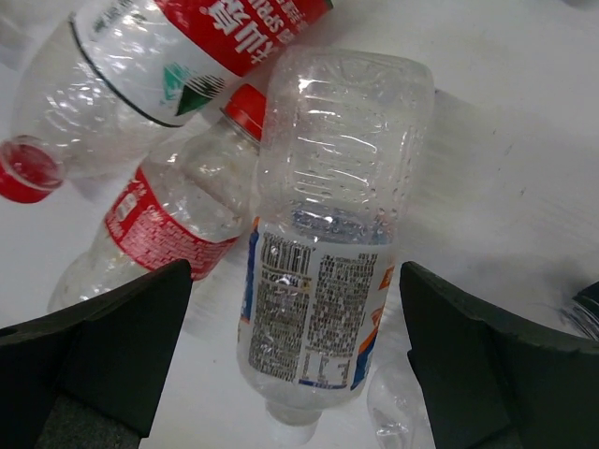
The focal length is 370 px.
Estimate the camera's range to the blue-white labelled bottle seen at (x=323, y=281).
Approximately 0.145 m.
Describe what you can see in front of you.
Several clear plastic bottles lie on a pale surface, some with red labels and red caps. One bottle with a white, blue and orange label lies between two black gripper fingers. Parts of other clear and dark items show near the edges.
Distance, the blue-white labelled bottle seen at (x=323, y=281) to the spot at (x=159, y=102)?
It's about 0.100 m.
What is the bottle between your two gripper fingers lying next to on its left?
A clear bottle with a red label
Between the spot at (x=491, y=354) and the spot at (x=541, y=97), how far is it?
About 0.147 m, straight-line.
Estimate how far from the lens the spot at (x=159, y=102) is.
Close to 0.152 m.
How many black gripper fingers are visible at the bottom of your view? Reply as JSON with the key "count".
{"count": 2}
